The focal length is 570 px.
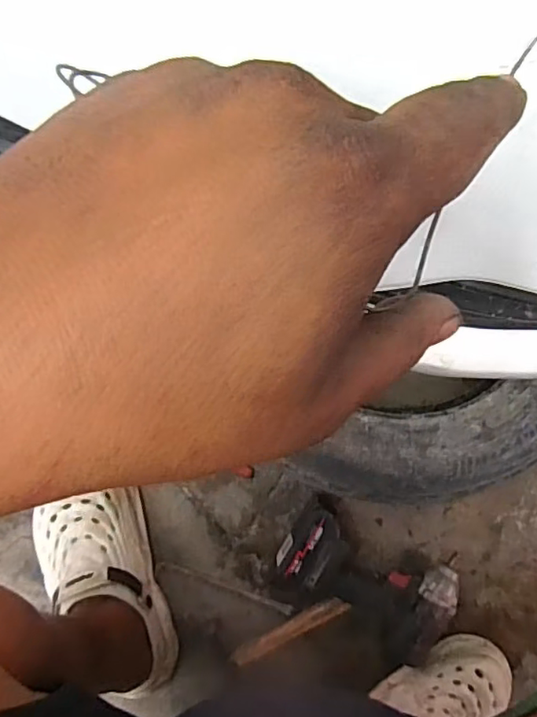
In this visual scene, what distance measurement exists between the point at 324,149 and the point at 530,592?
0.799 metres

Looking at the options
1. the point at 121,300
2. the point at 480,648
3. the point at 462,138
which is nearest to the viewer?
the point at 121,300

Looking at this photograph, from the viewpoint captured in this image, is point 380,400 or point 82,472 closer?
point 82,472

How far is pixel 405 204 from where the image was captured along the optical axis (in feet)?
0.391

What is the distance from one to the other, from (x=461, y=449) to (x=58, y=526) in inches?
18.86

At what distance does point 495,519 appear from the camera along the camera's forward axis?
0.743m

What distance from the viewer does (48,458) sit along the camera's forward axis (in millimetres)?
106

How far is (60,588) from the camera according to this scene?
2.199 feet

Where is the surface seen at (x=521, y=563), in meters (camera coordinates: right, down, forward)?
(0.348, 0.281, 0.736)

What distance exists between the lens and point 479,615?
0.737 metres

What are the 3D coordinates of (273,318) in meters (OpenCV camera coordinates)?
(0.001, -0.008, 0.109)

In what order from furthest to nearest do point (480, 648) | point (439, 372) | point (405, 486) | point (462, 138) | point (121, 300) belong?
point (480, 648) > point (405, 486) > point (439, 372) > point (462, 138) > point (121, 300)

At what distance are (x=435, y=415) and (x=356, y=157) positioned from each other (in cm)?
53.6

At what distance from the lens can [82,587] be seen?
0.664 m

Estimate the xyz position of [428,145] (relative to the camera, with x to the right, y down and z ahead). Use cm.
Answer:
(3.6, -4.7, 12.4)

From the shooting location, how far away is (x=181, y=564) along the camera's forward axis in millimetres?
758

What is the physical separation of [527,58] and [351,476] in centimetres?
43.4

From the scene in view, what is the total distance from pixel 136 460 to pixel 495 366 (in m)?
0.472

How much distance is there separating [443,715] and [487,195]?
0.655 m

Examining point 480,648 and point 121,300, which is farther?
point 480,648

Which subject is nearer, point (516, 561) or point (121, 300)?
point (121, 300)

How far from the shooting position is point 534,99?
0.226 m

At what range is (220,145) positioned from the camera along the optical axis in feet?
0.365
